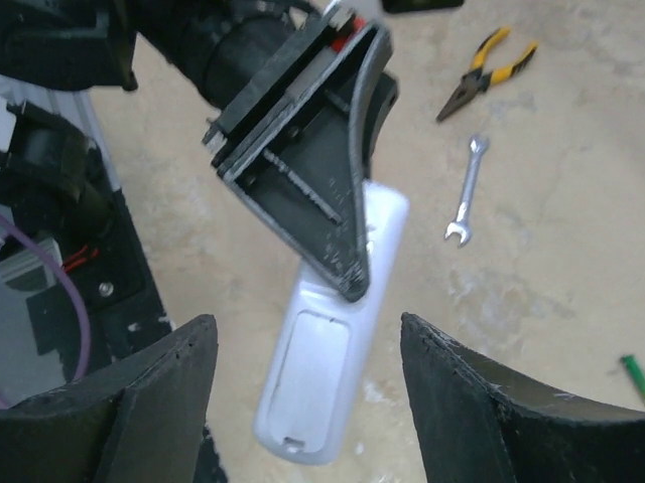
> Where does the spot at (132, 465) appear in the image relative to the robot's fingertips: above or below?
below
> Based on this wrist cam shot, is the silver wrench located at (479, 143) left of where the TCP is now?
no
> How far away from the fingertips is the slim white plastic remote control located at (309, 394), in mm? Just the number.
71
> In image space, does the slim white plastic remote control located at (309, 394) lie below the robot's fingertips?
yes
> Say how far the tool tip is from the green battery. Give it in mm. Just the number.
360
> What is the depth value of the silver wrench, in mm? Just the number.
475
